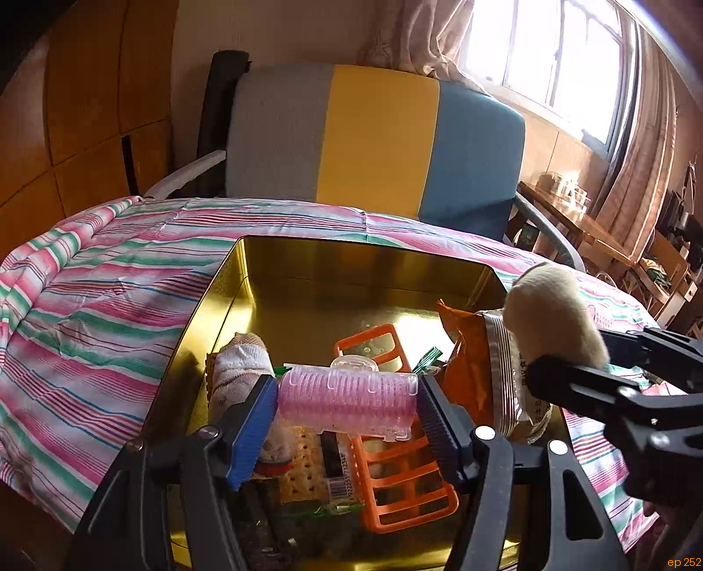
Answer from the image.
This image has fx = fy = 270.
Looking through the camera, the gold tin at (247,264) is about 0.27 m away.
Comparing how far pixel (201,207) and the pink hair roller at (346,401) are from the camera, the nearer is the pink hair roller at (346,401).
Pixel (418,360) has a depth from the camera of 0.23 m.
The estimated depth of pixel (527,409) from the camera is 0.12 m.
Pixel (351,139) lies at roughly 0.79 m from the camera.
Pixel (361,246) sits 0.26 m from the camera.
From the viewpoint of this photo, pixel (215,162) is 0.80 m away.
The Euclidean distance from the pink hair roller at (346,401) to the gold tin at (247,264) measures 0.21 m.
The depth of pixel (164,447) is 0.06 m.
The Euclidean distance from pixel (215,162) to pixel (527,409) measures 1.07 m.
